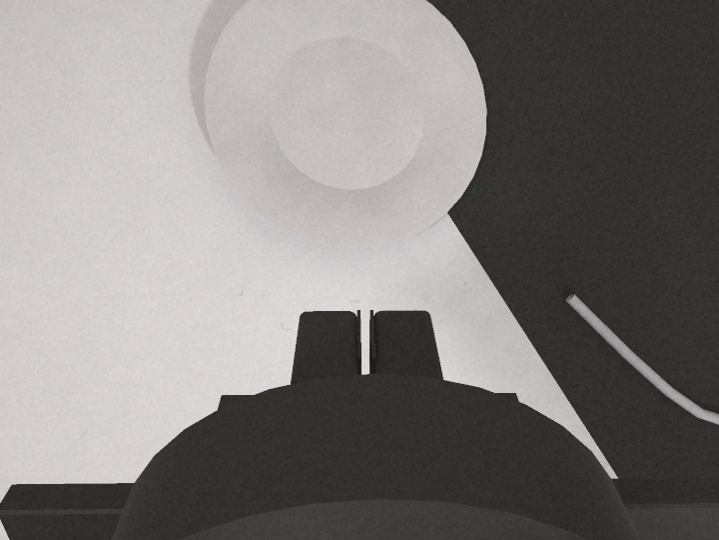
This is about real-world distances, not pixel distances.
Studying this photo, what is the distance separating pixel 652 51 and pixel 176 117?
0.327m

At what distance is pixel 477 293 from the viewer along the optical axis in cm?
37.5

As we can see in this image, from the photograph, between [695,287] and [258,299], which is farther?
[695,287]

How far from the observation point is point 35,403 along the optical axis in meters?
0.320

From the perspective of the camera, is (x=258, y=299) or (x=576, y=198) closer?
(x=258, y=299)

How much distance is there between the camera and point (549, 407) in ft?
1.235

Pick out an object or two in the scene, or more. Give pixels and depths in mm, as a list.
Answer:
- plate (346,116): 364 mm

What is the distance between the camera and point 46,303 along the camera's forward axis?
0.326m

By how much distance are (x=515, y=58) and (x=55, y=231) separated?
306mm

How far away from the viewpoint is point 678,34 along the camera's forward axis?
422mm

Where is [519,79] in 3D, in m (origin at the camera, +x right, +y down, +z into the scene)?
(0.107, -0.127, 0.394)

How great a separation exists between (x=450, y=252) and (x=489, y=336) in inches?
2.29

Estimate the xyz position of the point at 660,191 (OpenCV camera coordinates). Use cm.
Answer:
(20.6, -5.4, 40.6)

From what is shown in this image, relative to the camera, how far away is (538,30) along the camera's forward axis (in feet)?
1.314

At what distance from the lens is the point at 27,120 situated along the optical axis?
334 mm

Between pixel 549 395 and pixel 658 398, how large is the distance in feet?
0.254

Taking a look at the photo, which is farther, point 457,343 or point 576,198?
point 576,198

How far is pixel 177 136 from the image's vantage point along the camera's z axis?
34.9 cm
